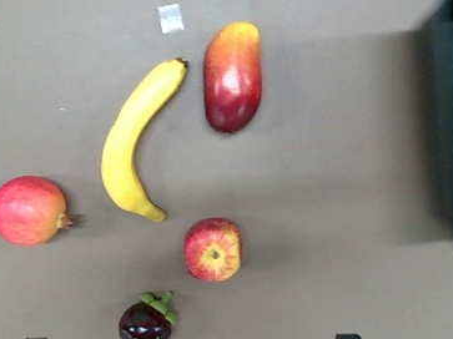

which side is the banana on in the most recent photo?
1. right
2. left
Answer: 2
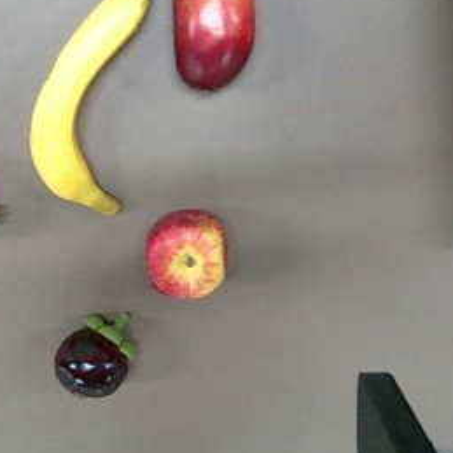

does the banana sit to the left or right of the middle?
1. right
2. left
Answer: 2
